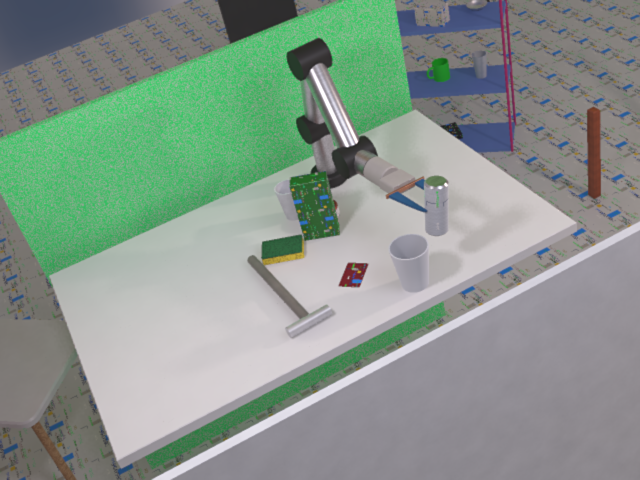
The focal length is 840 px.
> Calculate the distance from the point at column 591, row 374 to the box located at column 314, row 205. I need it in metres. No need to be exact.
0.8 m
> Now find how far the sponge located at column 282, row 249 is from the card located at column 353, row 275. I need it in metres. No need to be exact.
0.2 m
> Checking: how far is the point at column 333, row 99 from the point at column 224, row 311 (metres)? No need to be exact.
0.6 m
